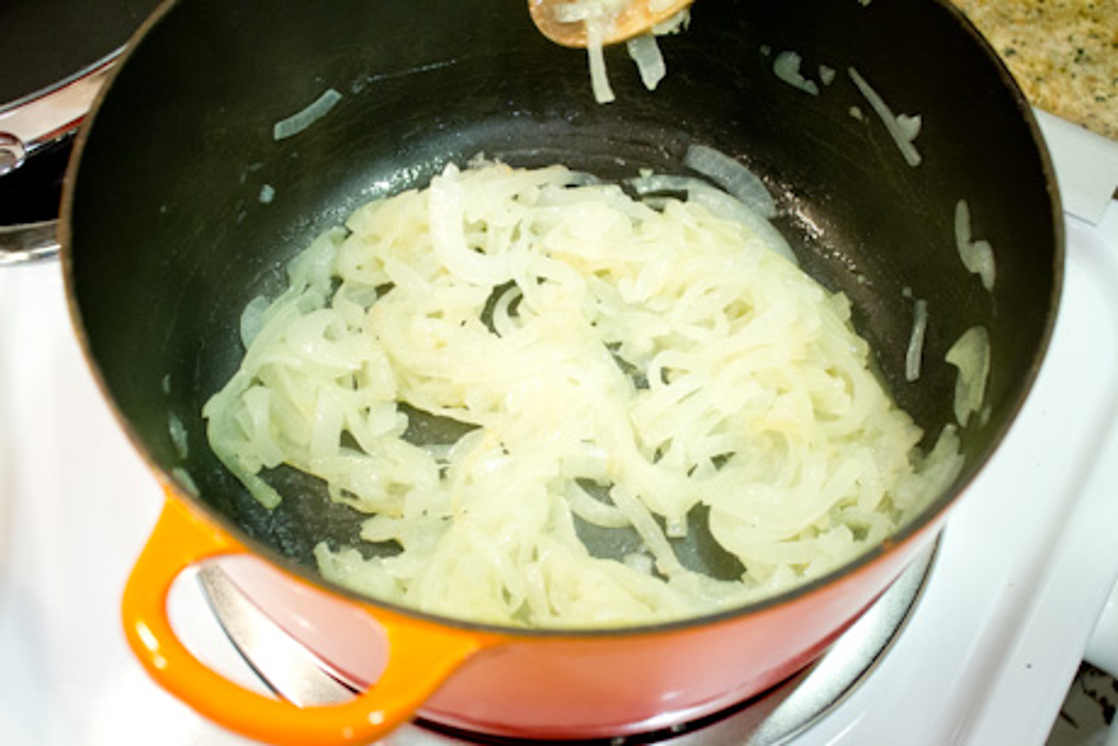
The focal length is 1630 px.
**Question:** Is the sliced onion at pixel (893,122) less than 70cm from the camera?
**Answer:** yes

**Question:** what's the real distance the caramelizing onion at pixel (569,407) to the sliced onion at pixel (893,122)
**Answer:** 11.5cm

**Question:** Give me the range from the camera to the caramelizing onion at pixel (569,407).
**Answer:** 41.8cm

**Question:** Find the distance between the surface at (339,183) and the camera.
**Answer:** 47.5cm

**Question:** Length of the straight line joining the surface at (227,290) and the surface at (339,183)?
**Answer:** 5.1cm

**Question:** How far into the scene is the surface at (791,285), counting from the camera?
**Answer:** 44.0cm

